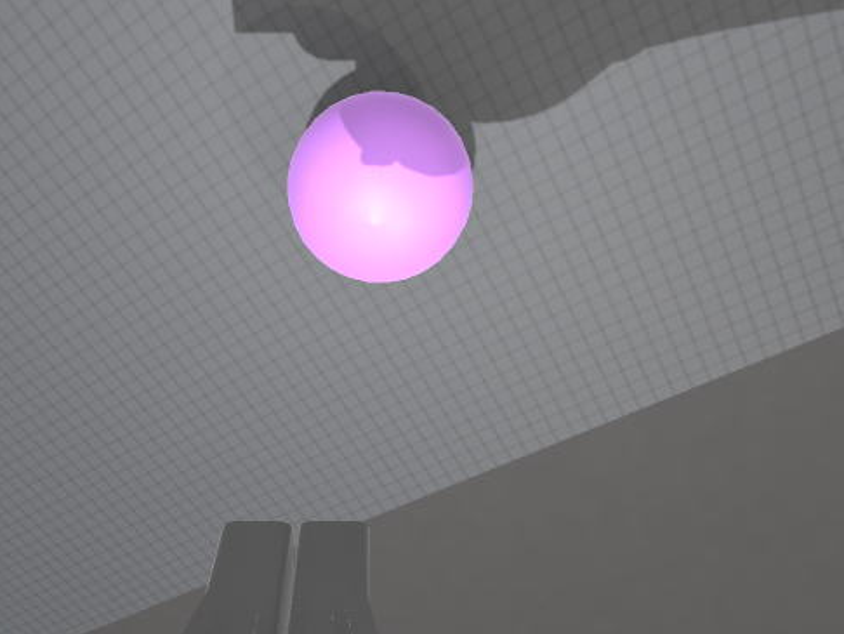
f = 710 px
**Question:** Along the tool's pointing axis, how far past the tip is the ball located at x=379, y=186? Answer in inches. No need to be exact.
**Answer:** Estimated 6 in.

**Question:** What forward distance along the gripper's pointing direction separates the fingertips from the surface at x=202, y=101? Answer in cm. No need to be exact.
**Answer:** About 22 cm along the axis.

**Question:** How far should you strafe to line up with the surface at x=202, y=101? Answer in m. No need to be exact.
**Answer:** 0.05 m to the left or so.

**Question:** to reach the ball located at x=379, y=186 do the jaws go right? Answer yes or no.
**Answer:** Yes

